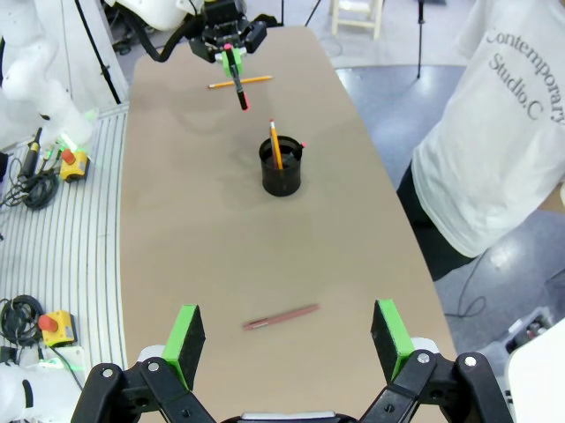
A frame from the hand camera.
<question>Does the point at (96, 318) lie beyond 40 cm of the camera?
[A] Yes
[B] No</question>
<answer>A</answer>
<question>The point at (326, 189) is how far from the camera?
[A] 43.9 cm
[B] 67.1 cm</question>
<answer>B</answer>
<question>Can you tell how far the point at (391, 169) is from the camera?
[A] 428.6 cm
[B] 282.7 cm
[C] 186.5 cm</question>
<answer>C</answer>
